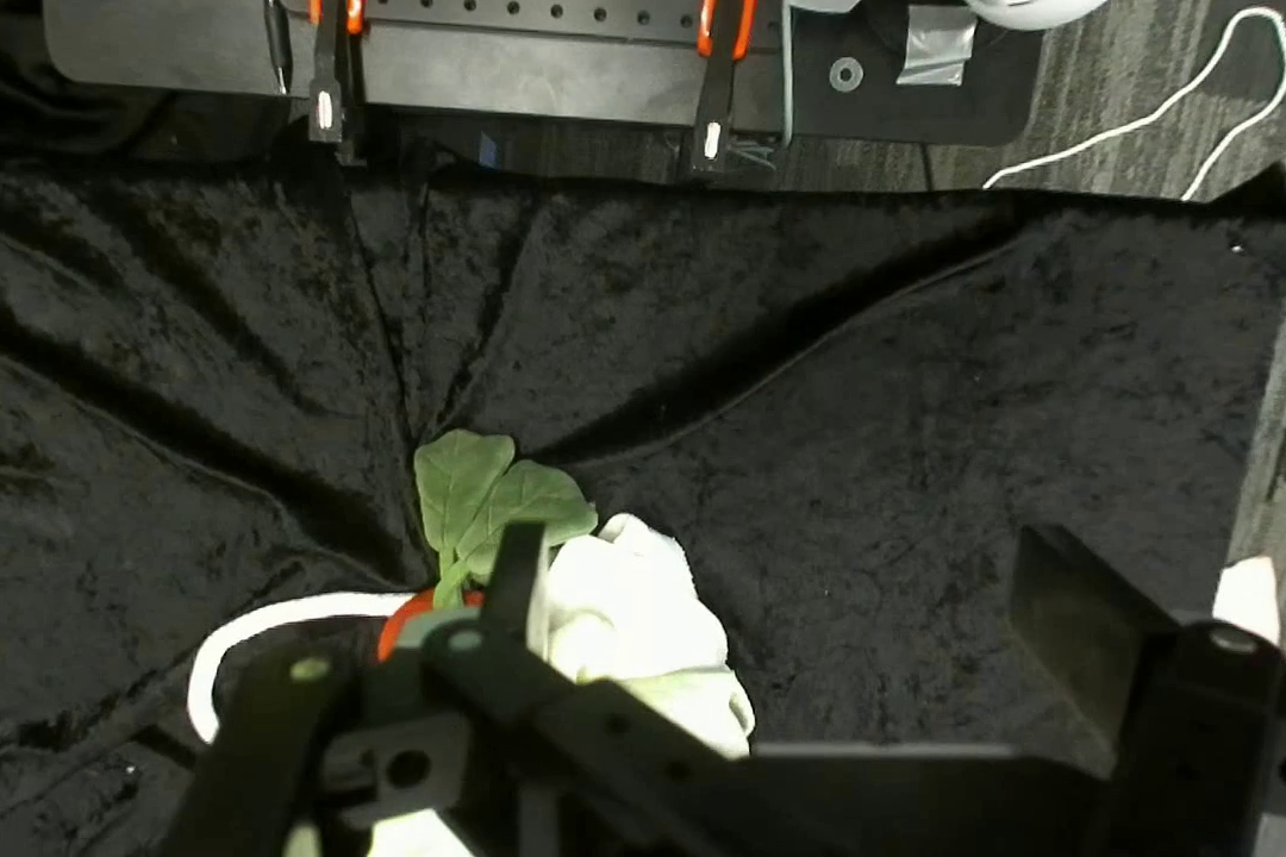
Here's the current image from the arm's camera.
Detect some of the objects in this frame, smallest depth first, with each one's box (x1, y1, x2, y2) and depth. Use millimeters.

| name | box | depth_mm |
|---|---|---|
| orange black clamp | [308, 0, 366, 164] | 500 |
| white cloth | [370, 514, 755, 857] | 513 |
| silver tape piece | [897, 5, 978, 86] | 515 |
| metal washer | [829, 56, 864, 93] | 524 |
| white cable | [186, 592, 413, 744] | 587 |

